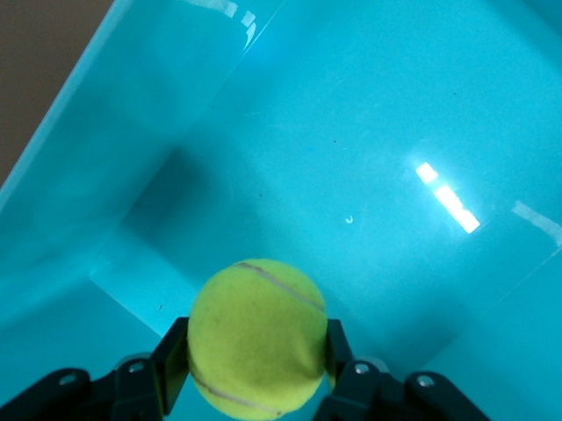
Is the point at (368, 155) or the point at (82, 69) the nearer one? Tell me briefly. Going with the point at (82, 69).
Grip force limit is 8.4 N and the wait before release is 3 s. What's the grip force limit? The grip force limit is 8.4 N.
Estimate the camera's range to the point at (481, 210). Tell me briefly. I'd say 205 millimetres.
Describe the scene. A black two-fingered gripper has a yellow-green tennis ball between its fingers. Below it is a shiny blue bin with bright light reflections on its surface. A brown area shows in the top left corner.
Where along the depth axis is the point at (393, 37), counting from the camera? Tell me briefly. The point at (393, 37) sits about 188 millimetres away.
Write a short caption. Gripper holding a tennis ball over a blue bin
Of the ball at pixel (257, 338) and the point at (446, 291), is the latter farther from the camera? yes
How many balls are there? There is one ball.
